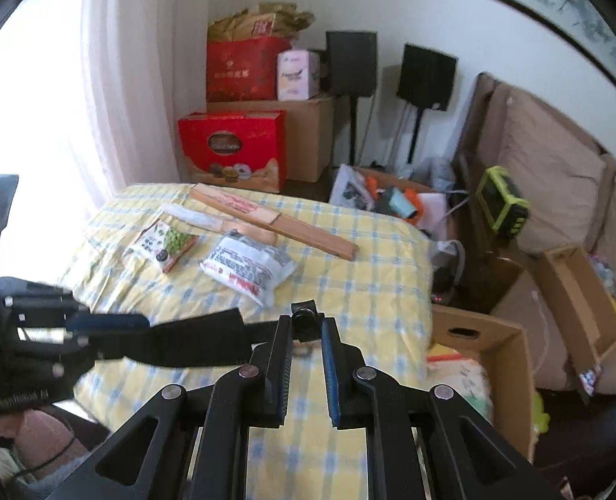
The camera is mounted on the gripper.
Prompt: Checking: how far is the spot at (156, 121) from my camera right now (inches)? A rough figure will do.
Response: 20 inches

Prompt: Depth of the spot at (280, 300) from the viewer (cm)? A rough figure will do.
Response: 27 centimetres

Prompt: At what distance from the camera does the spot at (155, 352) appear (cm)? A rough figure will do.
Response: 13 centimetres

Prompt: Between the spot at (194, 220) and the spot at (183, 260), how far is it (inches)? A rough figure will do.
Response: 3 inches

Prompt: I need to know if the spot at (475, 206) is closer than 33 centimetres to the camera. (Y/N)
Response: N

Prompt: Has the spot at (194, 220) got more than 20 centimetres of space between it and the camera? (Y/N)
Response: Y

